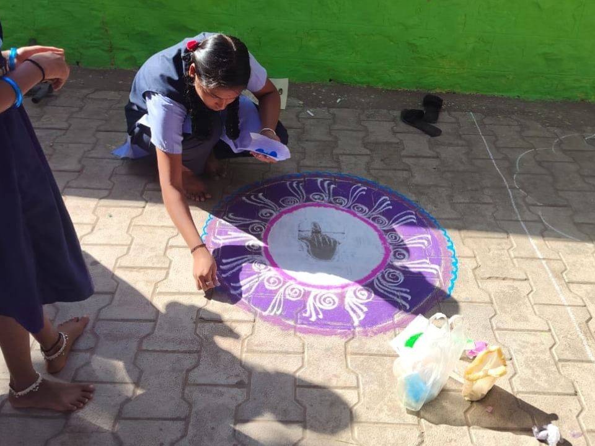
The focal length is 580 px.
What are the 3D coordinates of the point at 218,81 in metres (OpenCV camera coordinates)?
(-0.34, -0.60, 2.47)

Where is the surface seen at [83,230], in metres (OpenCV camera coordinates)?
(-1.16, 0.04, 3.15)

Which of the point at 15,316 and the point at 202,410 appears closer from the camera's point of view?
the point at 15,316

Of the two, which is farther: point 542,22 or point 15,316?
point 542,22

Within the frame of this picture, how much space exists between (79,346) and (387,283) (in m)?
1.49

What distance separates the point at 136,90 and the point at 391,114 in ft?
6.95

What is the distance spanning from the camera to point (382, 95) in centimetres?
486

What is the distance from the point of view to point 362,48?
188 inches

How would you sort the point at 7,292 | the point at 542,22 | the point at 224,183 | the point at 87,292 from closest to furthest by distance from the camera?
1. the point at 7,292
2. the point at 87,292
3. the point at 224,183
4. the point at 542,22

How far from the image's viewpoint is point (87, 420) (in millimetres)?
2184

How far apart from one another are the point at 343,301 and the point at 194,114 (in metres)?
1.20

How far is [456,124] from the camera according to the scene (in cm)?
452

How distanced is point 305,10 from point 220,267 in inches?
101

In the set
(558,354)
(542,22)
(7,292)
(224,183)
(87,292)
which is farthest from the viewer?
(542,22)

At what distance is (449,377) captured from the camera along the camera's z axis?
247 cm

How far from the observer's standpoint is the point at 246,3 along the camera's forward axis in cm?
460

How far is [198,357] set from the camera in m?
2.48

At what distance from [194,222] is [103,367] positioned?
3.59 ft

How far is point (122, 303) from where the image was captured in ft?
8.91

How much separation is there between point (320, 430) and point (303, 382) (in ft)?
0.78

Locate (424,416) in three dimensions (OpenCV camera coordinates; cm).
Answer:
(50, 76, 230)

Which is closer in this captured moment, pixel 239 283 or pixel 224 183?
pixel 239 283

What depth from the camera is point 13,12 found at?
4641 mm
